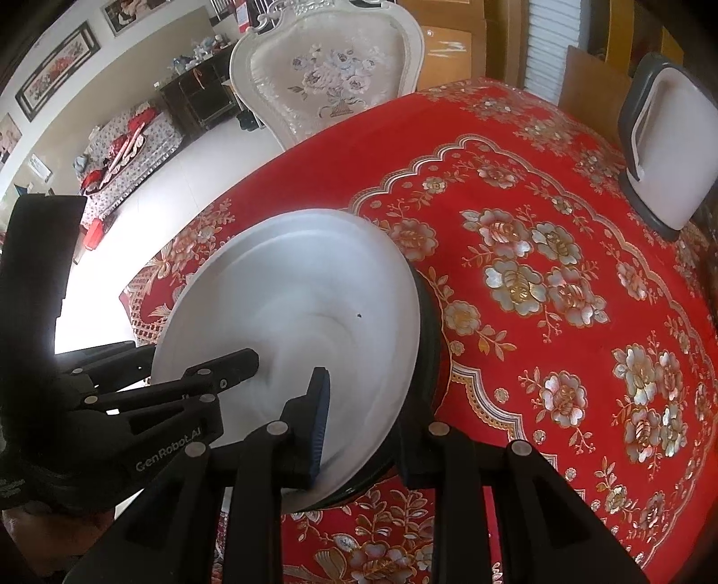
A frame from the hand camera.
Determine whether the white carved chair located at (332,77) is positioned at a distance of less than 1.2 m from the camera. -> Yes
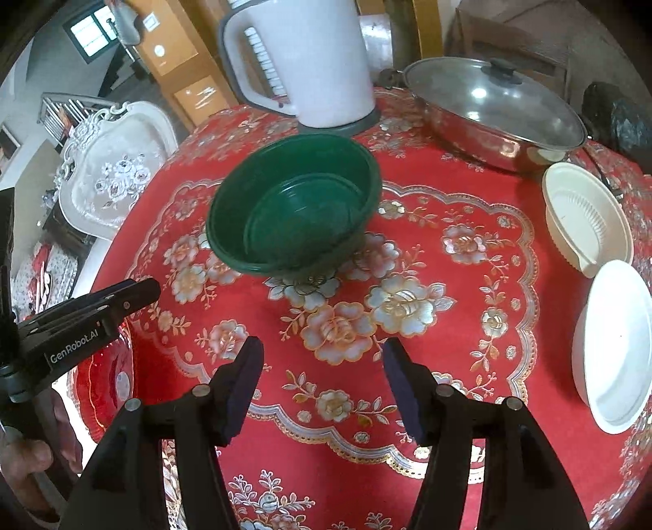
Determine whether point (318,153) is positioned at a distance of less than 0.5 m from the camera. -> Yes
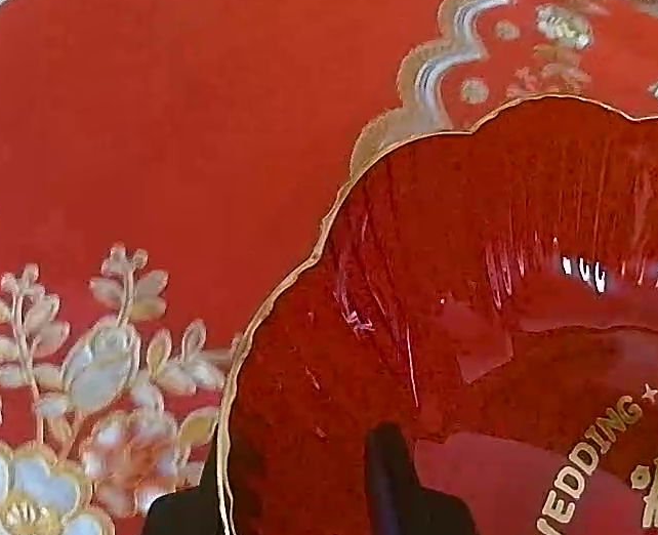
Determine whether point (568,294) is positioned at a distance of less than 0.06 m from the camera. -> No
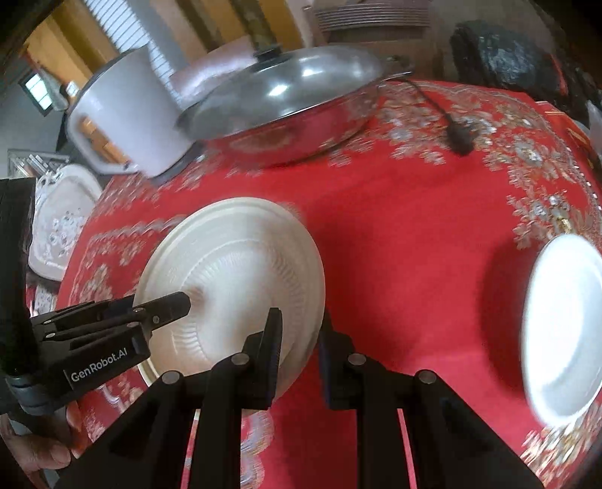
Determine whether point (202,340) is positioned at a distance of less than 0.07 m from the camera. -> No
